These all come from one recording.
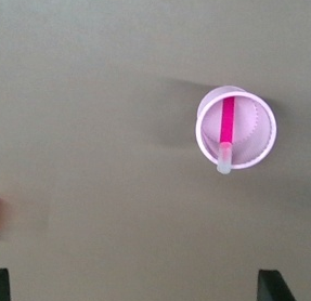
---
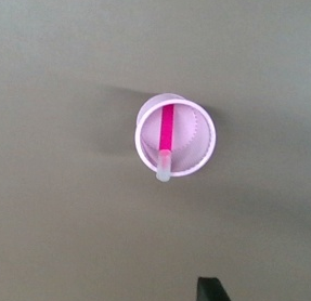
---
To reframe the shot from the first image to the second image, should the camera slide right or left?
Right
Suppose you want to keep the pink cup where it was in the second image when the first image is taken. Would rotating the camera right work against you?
No
